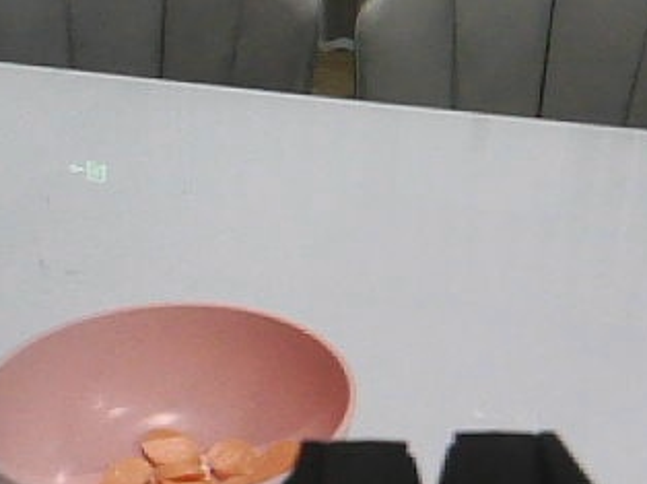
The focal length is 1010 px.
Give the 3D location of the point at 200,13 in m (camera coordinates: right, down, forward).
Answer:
(-0.166, -0.313, 1.406)

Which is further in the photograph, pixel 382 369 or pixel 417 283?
pixel 417 283

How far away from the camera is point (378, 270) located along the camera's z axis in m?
0.609

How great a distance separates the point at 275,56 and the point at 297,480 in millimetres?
1247

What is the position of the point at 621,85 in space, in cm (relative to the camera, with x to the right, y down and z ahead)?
(37.8, -19.9, 126.4)

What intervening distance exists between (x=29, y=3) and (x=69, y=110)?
577 millimetres

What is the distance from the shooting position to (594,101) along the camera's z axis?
1.285m

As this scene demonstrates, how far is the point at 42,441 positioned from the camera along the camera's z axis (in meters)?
0.396

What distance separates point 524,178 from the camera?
2.506 feet

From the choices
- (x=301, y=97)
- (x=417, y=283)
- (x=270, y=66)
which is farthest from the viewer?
(x=270, y=66)

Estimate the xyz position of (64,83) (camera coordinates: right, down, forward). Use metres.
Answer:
(-0.232, -0.143, 0.941)

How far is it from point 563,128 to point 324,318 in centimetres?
41.7

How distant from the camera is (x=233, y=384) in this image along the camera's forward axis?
439 mm

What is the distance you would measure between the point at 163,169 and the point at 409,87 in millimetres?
586

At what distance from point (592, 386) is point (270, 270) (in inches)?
8.05

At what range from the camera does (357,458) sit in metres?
0.107

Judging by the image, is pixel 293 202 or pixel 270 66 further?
pixel 270 66

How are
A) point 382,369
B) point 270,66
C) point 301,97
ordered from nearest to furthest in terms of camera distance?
point 382,369 < point 301,97 < point 270,66

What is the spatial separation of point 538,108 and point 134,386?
3.265ft

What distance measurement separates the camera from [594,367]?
511 millimetres

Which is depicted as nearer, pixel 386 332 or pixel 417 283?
pixel 386 332

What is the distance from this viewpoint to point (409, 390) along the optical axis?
489 millimetres

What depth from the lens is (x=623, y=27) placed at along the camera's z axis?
125.5 cm
